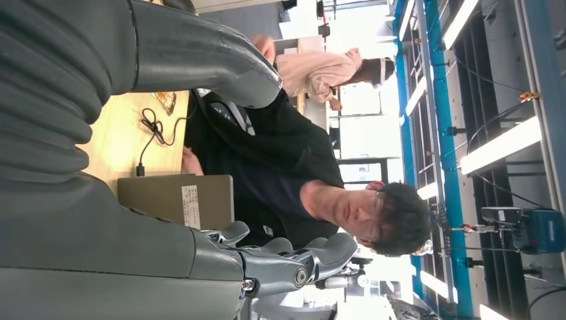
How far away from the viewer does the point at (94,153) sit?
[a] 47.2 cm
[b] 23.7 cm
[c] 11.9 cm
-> [a]
